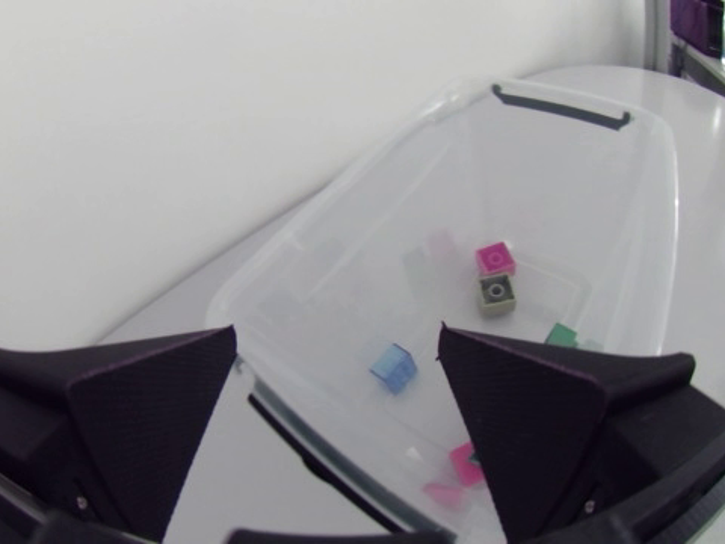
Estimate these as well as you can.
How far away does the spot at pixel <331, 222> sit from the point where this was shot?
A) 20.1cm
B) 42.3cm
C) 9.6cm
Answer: A
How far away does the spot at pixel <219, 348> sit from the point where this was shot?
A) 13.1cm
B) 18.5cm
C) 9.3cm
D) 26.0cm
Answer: C
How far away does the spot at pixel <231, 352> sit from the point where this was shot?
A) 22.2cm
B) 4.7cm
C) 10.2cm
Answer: C
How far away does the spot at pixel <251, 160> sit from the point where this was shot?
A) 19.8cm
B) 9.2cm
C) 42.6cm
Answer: C
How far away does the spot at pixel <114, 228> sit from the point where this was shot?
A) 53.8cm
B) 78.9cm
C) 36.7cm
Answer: C
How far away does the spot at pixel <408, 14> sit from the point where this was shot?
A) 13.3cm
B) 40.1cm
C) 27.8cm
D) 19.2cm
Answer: B
